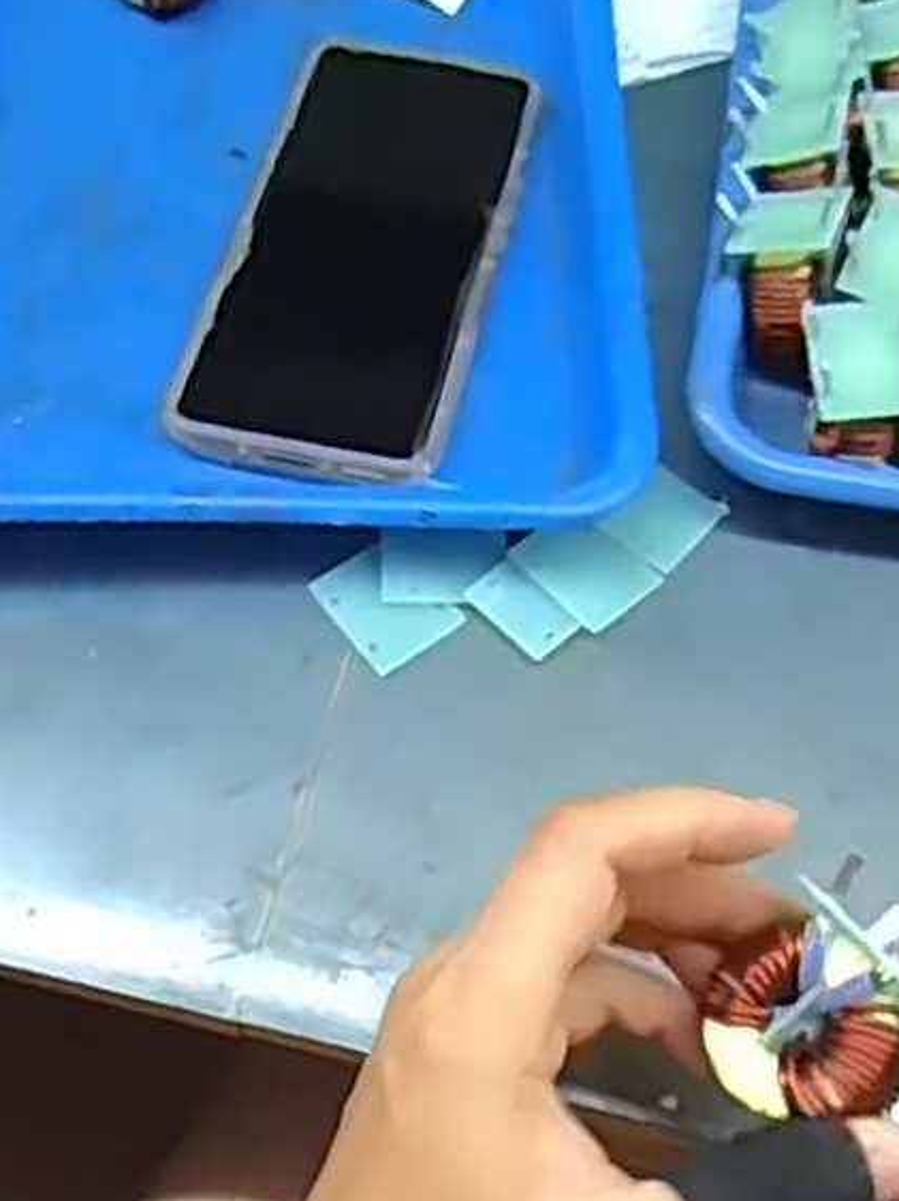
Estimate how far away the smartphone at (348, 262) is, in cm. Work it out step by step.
Edges: (435, 58), (286, 472)
True span across the line of sight: about 13.5 cm
Apparent span = sqrt((435 - 286)^2 + (472 - 58)^2) = 440 px
Focal length: about 1360 px
Depth = focal length * true span / apparent span = 1360 * 13.5 / 440 = 41.7 cm
